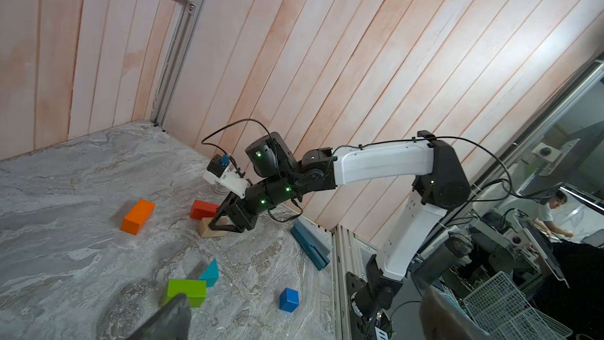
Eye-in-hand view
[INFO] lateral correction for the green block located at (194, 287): left
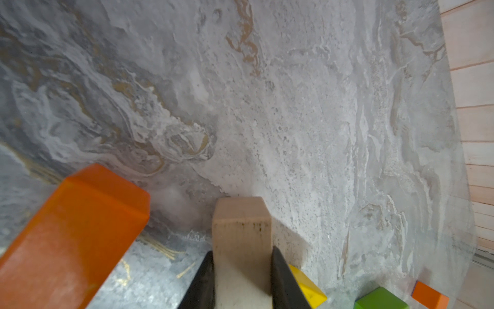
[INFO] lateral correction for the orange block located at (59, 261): left
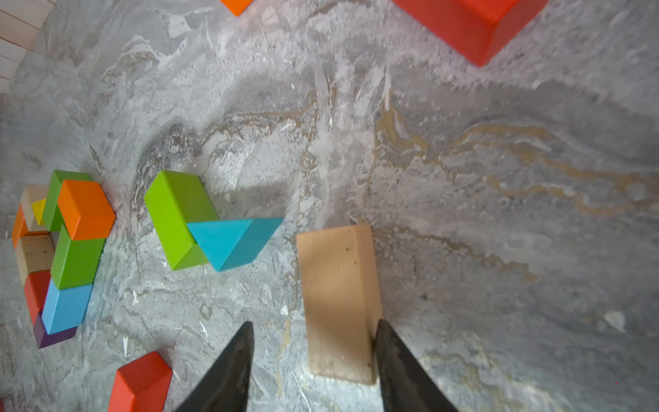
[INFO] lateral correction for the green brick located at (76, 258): left
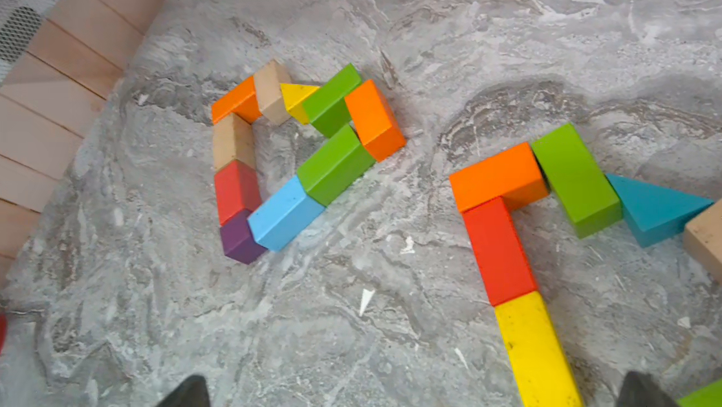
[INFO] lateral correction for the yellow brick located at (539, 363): right
